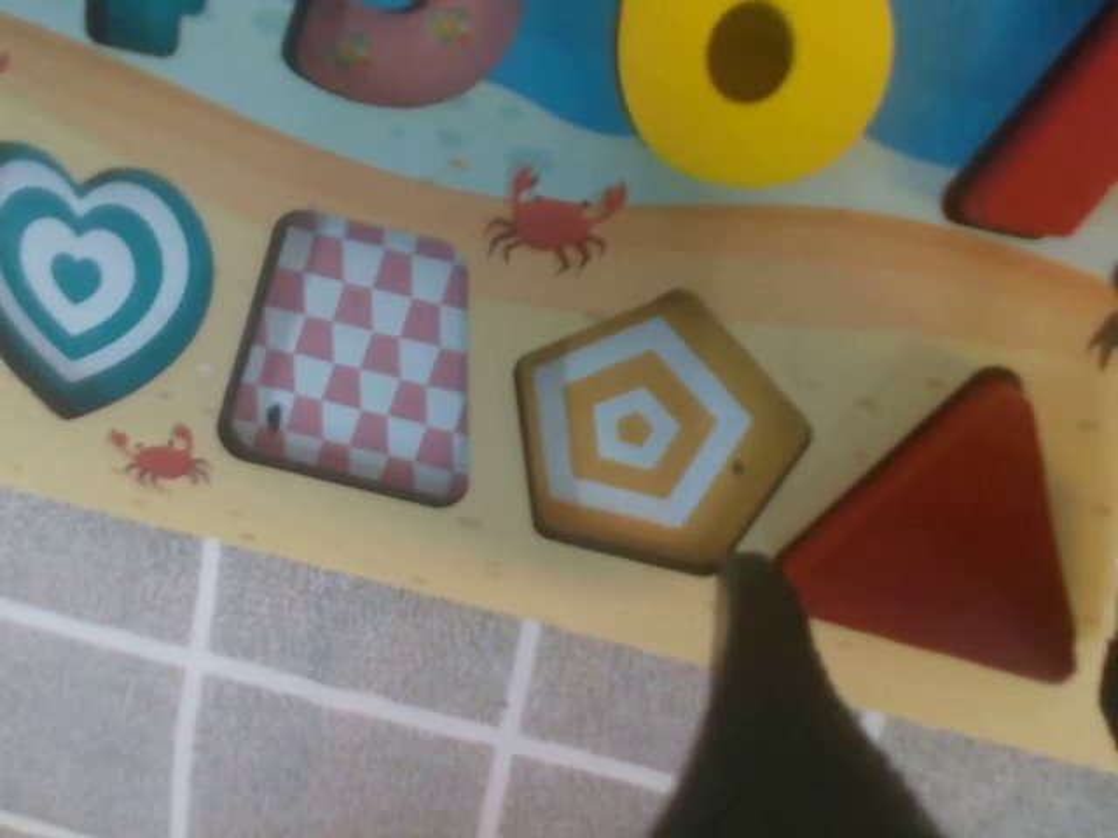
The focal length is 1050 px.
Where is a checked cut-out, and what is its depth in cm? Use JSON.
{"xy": [358, 358], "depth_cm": 14.0}
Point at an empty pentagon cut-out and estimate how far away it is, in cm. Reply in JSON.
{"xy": [648, 428], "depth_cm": 13.5}
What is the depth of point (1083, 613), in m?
0.129
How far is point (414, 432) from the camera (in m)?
0.142
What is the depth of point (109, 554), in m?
0.160
